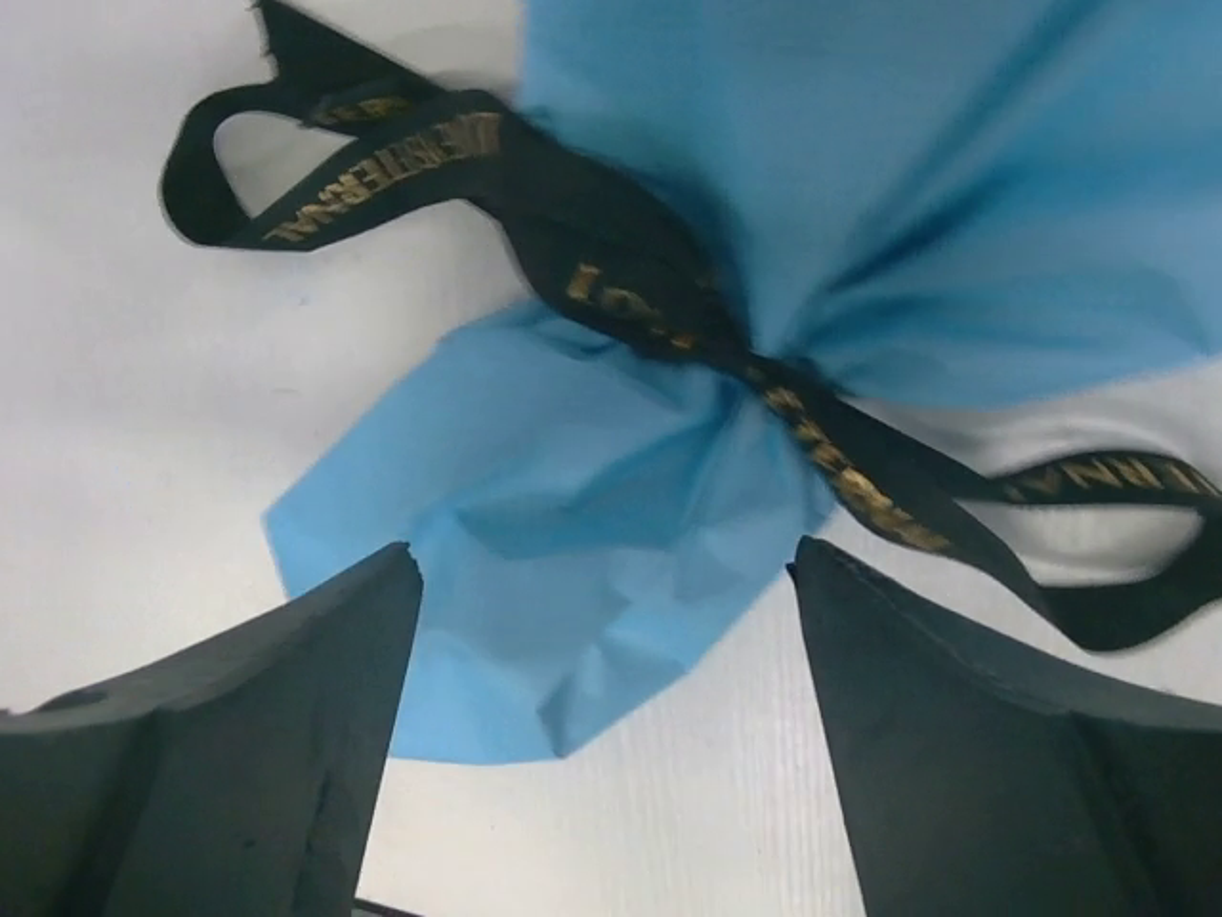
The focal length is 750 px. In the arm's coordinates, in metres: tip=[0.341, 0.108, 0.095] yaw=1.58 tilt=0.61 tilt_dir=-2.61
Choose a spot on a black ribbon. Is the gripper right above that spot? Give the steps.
Black ribbon: at (604, 253)
Spot straight below the gripper: (646, 505)
Error right in the image ≈ -0.009 m
Error up in the image ≈ 0.056 m
Image right, in the arm's axes = (cos(yaw), sin(yaw)) = (cos(1.58), sin(1.58)) = (-0.009, 1.000)
Image up, in the arm's axes = (-sin(yaw), cos(yaw)) = (-1.000, -0.009)
Move = error right × image right + error up × image up = -0.009 × (-0.009, 1.000) + 0.056 × (-1.000, -0.009) = (-0.056, -0.010) m
New position = tip + move = (0.341, 0.108) + (-0.056, -0.010) = (0.285, 0.098) m
Length of the move = √((-0.056)² + (-0.010)²) = 0.057 m
Lined up (within 0.02 m)? 0.057 ≥ 0.02, so no
